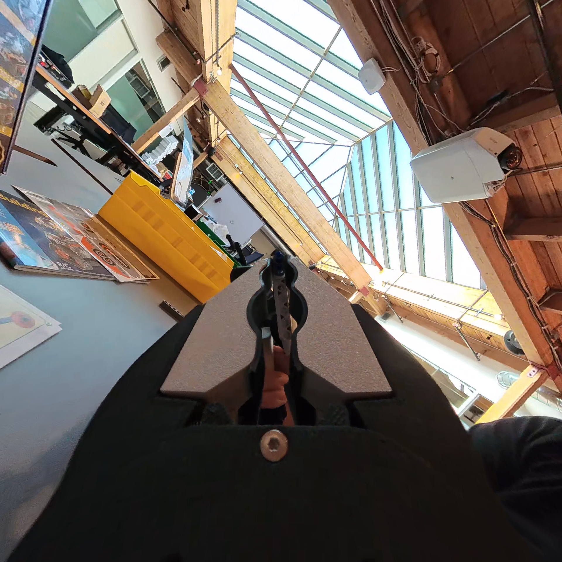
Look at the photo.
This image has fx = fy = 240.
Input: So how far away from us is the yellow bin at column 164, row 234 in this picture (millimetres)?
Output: 465
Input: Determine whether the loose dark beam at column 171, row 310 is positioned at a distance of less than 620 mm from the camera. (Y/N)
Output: Y
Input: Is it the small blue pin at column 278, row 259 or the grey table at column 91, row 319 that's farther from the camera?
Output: grey table
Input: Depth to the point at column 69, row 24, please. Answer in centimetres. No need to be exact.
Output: 387
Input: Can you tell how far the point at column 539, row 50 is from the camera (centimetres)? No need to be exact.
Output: 173
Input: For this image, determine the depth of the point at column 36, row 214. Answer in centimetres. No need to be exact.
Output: 27
